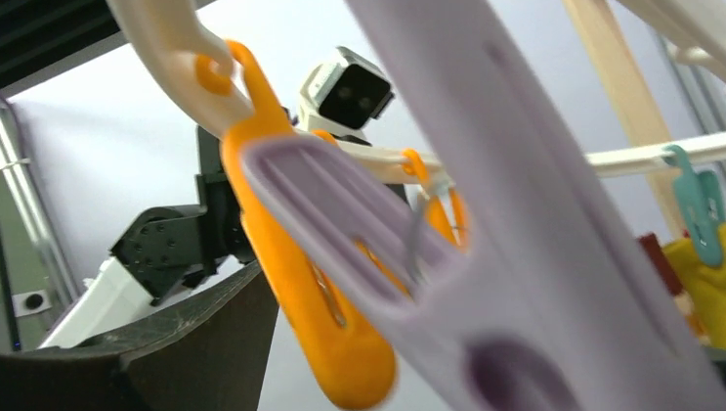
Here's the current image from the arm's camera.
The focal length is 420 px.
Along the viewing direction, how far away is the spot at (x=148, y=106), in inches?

28.4 in

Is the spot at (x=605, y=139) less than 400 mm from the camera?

No

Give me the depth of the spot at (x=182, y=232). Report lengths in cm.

32.0 cm

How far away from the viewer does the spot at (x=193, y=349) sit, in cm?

8.2 cm

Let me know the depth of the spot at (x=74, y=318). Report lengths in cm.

35.2 cm

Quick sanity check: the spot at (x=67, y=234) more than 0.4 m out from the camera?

Yes

